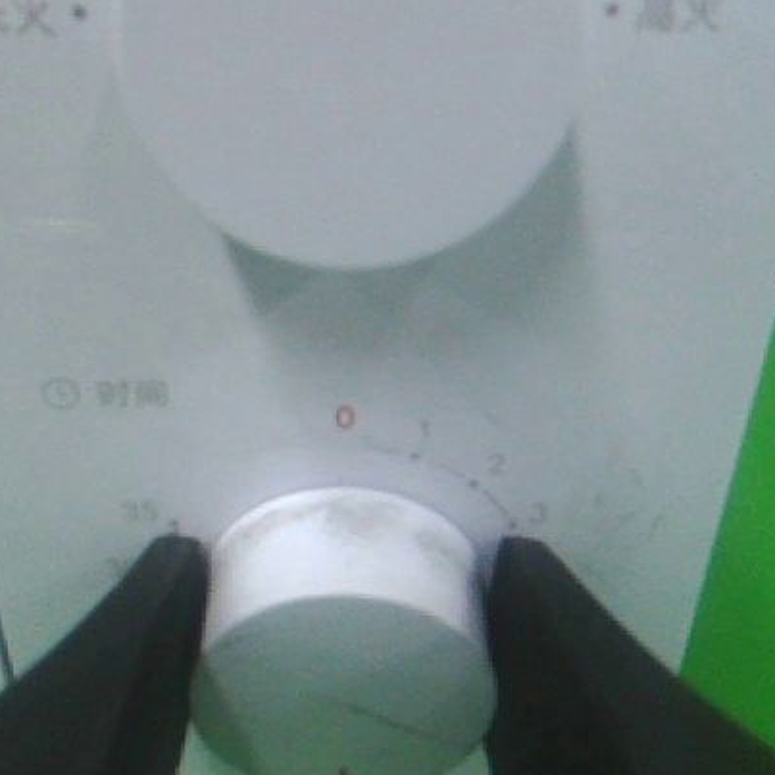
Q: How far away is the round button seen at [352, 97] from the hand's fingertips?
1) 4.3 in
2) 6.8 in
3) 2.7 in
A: 3)
